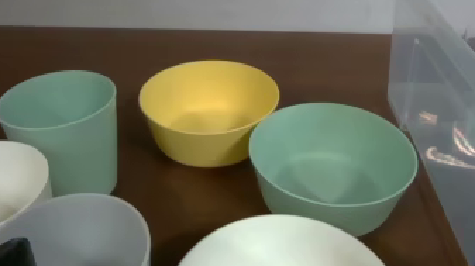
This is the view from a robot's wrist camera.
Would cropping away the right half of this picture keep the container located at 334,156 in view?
No.
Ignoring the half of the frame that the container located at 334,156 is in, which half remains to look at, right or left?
Left.
